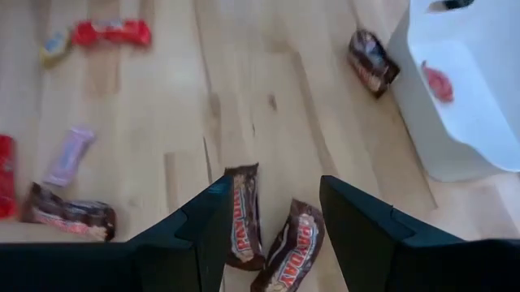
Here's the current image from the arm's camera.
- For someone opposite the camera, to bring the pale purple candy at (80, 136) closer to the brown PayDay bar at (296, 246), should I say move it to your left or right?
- Left.
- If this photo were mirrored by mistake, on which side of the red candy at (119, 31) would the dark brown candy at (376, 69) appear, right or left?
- Left.
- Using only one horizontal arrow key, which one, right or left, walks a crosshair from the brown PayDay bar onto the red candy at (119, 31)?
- Left.
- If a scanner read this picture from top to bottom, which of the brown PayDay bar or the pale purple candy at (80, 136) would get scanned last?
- The brown PayDay bar.
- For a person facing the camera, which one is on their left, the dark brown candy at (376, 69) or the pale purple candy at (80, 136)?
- The dark brown candy.
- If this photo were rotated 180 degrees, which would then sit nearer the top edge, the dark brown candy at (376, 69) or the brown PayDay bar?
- The brown PayDay bar.
